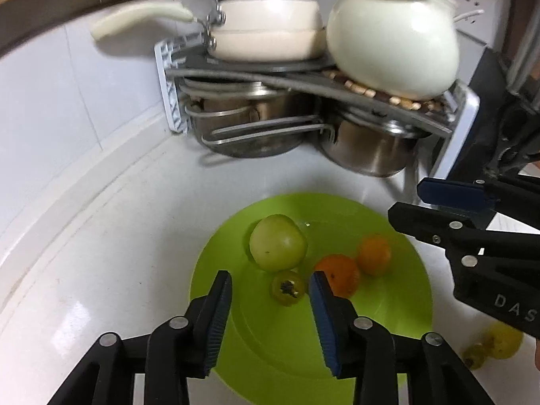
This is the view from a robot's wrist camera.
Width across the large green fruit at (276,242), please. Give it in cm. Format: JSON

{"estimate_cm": 4.6}

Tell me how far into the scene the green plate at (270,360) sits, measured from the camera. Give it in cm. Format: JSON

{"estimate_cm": 16.8}

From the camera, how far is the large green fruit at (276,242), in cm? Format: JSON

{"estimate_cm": 19.7}

